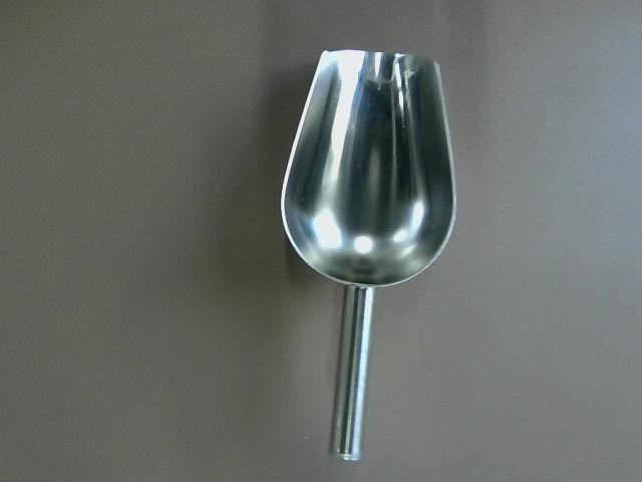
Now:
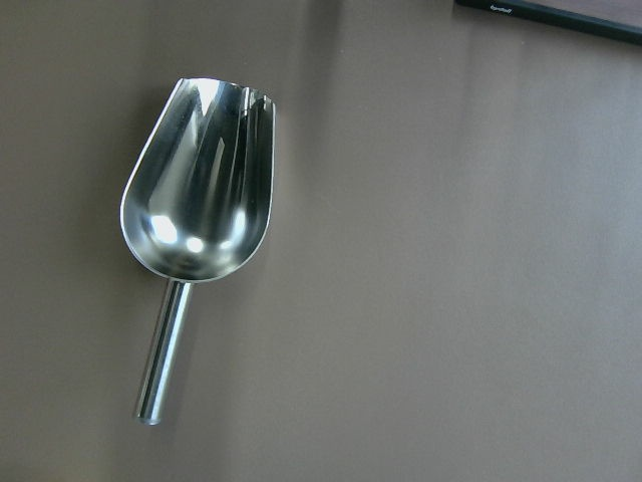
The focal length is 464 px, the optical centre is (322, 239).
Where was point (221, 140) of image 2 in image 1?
[376, 119]
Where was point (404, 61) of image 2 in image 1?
out of view
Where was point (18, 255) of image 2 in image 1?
[152, 286]
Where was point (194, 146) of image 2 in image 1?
[347, 130]
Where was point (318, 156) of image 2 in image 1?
[480, 120]
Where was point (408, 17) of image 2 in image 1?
out of view
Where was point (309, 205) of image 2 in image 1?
[477, 179]
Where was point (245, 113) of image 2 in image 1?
[399, 84]
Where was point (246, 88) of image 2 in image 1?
[397, 55]
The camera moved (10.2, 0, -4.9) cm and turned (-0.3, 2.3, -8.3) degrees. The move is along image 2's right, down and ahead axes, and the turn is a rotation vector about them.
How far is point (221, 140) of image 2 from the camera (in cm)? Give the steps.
Match in image 1: (376, 119)
Lens distortion: small
Without the rotation = (376, 119) rotated by (0.3, -2.3, 8.3) degrees = (374, 125)
Parallax in x = 374 − 221 = 153 px
Pixels from centre = 374 − 322 = 52 px
Depth = (focal length × move right − pixels from centre × move ahead) / parallax = (464 × 10.2 − 52 × (-4.9)) / 153 = (4732.8 − (-254.8)) / 153 = 4987.6 / 153 = 32.6 cm
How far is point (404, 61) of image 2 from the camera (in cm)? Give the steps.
Match in image 1: out of view, so can't triangulate
Depth ≈ 34.6 cm
